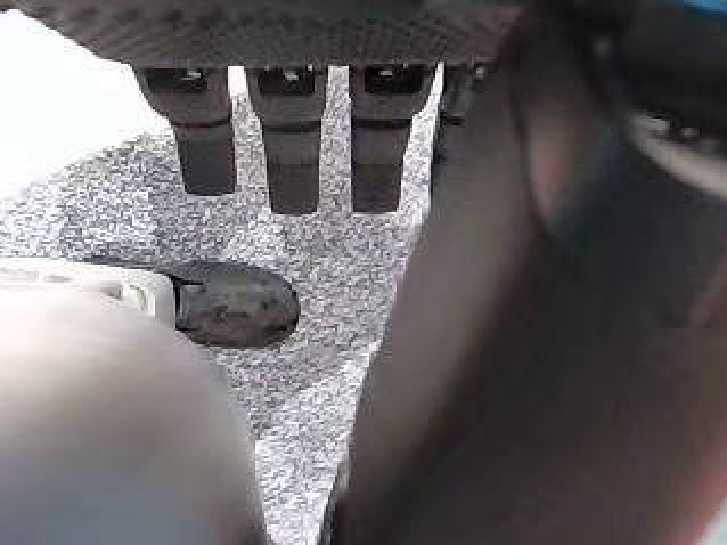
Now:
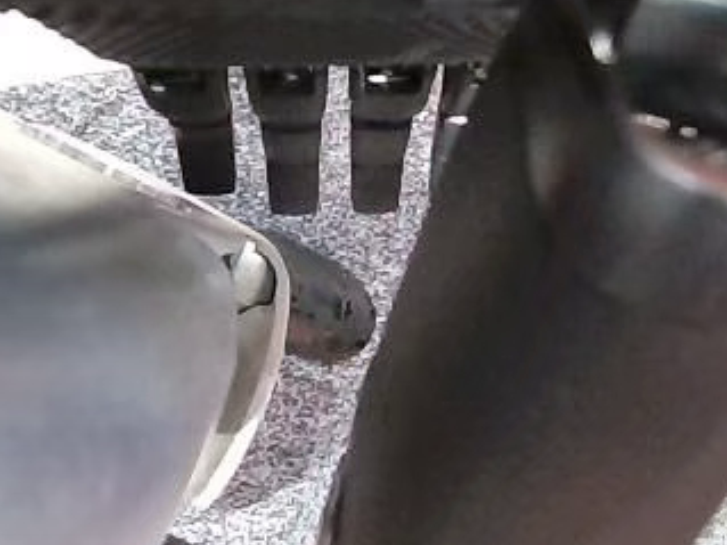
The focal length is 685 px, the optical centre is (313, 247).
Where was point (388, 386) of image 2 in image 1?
on the gripper
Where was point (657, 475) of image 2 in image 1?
on the gripper
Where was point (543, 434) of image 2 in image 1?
on the gripper
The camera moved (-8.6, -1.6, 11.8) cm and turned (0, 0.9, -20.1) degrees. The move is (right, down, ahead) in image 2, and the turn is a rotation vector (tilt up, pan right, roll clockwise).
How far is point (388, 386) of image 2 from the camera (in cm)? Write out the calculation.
Match in image 1: it moves with the camera, so can't triangulate
Depth by eye ≈ 8.5 cm
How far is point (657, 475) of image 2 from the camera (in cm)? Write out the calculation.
Match in image 1: it moves with the camera, so can't triangulate
Depth by eye ≈ 6.5 cm
